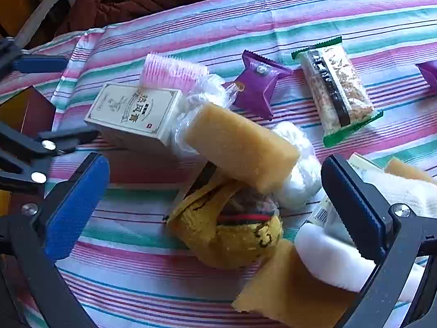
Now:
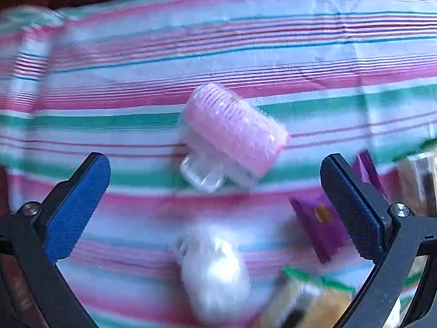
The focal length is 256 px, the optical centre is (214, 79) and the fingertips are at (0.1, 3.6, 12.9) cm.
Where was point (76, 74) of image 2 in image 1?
[110, 50]
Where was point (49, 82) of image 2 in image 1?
[92, 58]
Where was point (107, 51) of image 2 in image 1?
[131, 36]
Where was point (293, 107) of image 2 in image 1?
[228, 43]
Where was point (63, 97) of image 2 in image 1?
[102, 61]
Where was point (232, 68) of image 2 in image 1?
[197, 32]
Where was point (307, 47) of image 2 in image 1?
[241, 17]
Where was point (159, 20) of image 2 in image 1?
[162, 19]
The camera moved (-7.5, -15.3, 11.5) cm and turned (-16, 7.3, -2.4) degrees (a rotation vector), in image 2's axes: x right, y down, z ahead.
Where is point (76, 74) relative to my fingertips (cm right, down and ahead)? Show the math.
Match in image 1: (110, 50)
Lens distortion: noticeable, but triangulation still works here
With the camera's turn undone = (110, 50) rotated by (16, -7.3, 2.4) degrees = (62, -38)
Parallax in y = -38 − 74 = -112 px
Pixels from centre = -38 − 79 = -117 px
Depth = (focal length × move down − pixels from centre × move ahead) ÷ parallax = (256 × (-15.3) − (-117) × 11.5) ÷ (-112) = (-3916.8 − (-1345.5)) ÷ (-112) = -2571.3 ÷ (-112) = 23.0 cm
Right of the camera ≈ -13.9 cm
Down from the camera ≈ -0.6 cm
Offset = (right, down, depth) − fingertips = (-13.9, -0.6, 23.0) − (0.1, 3.6, 12.9) = (-14.0, -4.2, 10.1) cm
Is that point where the fingertips would close? no
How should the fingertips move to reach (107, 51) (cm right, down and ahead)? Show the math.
Match in image 1: (131, 36)
Lens distortion: small
With the camera's turn undone = (131, 36) rotated by (16, -7.3, 2.4) degrees = (86, -53)
Parallax in y = -53 − 51 = -104 px
Pixels from centre = -53 − 79 = -132 px
Depth = (focal length × move down − pixels from centre × move ahead) ÷ parallax = (256 × (-15.3) − (-132) × 11.5) ÷ (-104) = (-3916.8 − (-1518)) ÷ (-104) = -2398.8 ÷ (-104) = 23.1 cm
Right of the camera ≈ -10.4 cm
Down from the camera ≈ -2.8 cm
Offset = (right, down, depth) − fingertips = (-10.4, -2.8, 23.1) − (0.1, 3.6, 12.9) = (-10.5, -6.4, 10.2) cm
Is that point where the fingertips would close? no
